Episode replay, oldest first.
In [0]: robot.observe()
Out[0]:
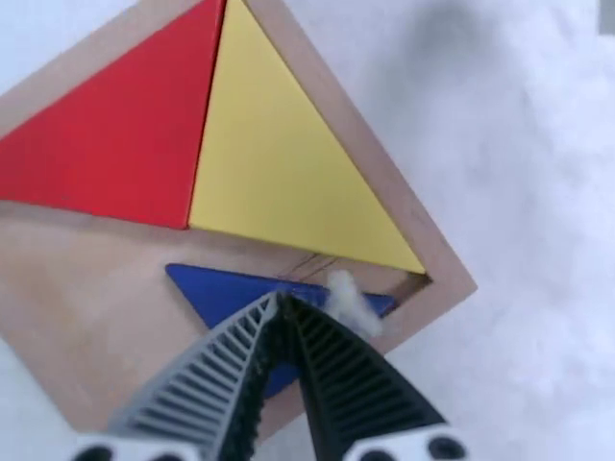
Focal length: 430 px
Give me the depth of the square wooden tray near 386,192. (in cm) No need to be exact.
13 centimetres

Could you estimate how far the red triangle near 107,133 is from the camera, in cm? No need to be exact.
12 centimetres

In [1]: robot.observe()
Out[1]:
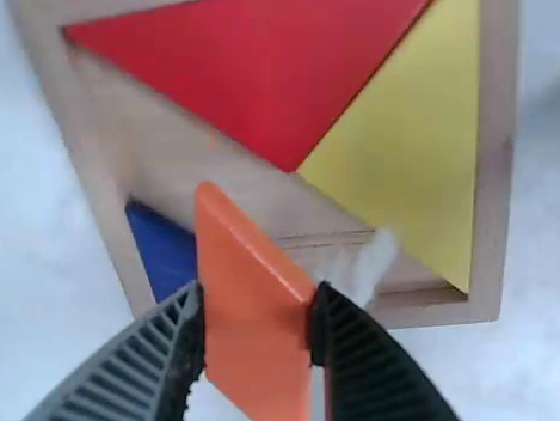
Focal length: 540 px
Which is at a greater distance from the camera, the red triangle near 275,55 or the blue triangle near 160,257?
the blue triangle

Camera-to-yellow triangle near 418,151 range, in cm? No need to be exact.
15 centimetres

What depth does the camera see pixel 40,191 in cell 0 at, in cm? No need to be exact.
12 centimetres

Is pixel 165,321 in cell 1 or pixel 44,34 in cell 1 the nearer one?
pixel 165,321 in cell 1

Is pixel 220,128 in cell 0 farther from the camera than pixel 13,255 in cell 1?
no

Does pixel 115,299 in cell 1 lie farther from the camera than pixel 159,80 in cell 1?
yes

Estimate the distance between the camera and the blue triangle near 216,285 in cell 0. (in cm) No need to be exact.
13 centimetres

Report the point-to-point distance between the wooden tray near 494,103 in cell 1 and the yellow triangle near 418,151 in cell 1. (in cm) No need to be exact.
2 centimetres

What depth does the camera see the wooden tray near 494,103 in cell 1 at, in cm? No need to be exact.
15 centimetres

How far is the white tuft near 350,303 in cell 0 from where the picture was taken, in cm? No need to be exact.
13 centimetres

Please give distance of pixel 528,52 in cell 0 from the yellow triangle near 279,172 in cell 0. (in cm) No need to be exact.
9 centimetres

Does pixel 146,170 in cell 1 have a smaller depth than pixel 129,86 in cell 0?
no

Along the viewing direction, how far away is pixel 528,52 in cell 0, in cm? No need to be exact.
14 centimetres

